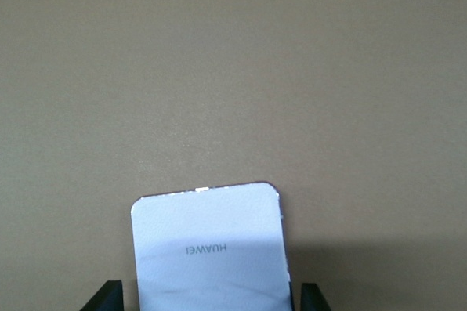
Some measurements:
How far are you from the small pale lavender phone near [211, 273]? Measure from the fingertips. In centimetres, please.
2.1 cm
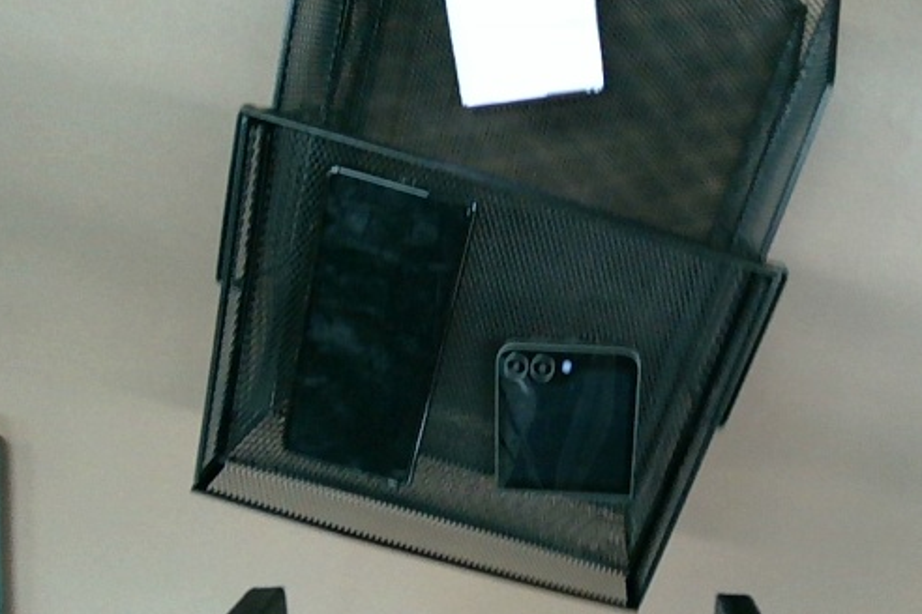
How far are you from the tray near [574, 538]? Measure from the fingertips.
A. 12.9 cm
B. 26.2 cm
B.
